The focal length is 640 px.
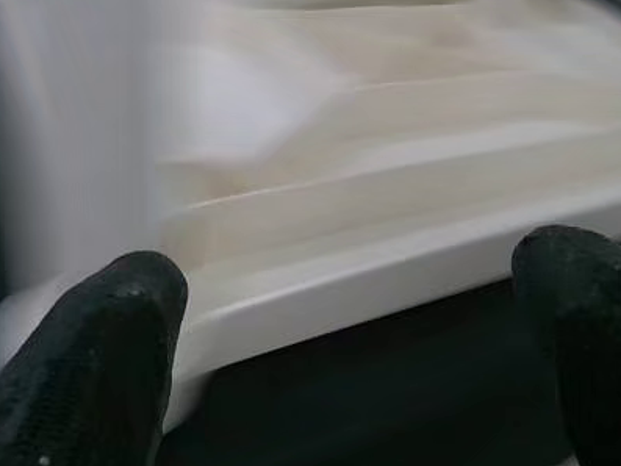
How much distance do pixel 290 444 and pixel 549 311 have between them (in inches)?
6.38

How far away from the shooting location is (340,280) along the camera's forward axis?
224 millimetres

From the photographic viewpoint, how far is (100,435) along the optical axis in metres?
0.067

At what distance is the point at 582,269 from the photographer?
0.081 meters

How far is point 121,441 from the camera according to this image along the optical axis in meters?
0.073

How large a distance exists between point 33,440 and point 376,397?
19.7 centimetres

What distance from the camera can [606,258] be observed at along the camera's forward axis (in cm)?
8.1

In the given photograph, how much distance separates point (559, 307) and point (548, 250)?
1.1 cm

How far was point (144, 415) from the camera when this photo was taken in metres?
0.082

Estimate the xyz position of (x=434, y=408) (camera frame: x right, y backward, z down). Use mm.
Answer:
(47, -248, 67)

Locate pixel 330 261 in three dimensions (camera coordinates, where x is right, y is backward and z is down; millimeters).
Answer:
(7, -229, 10)

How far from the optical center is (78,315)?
0.076 m

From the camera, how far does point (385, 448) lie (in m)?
0.240

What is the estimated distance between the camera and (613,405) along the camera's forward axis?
7.3 cm

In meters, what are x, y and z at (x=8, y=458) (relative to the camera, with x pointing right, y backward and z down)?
(-0.027, -0.059, 0.020)
